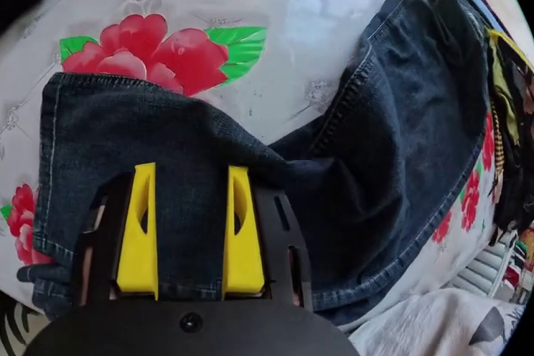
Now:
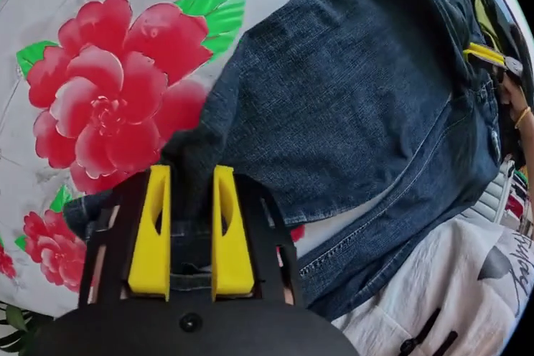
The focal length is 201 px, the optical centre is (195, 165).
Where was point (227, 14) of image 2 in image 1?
[247, 48]
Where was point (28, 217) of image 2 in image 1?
[20, 189]
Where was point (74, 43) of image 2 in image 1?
[112, 45]
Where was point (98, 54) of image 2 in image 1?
[129, 58]
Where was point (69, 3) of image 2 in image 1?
[117, 12]
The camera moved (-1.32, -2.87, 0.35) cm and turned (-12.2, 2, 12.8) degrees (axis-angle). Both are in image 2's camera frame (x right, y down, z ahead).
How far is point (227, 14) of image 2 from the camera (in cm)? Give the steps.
Same point in image 1: (247, 48)
Lens distortion: too large to triangulate
Depth: about 14.8 cm
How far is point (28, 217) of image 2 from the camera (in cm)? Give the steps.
Same point in image 1: (20, 189)
Lens distortion: too large to triangulate
Depth: about 20.4 cm
